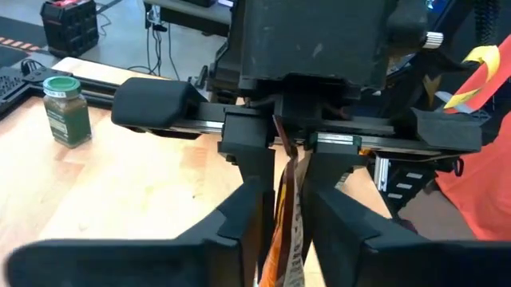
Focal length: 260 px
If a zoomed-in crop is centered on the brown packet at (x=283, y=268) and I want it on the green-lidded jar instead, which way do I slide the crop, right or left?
left
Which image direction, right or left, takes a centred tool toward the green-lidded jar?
left
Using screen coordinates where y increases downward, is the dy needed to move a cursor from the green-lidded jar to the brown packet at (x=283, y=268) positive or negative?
positive
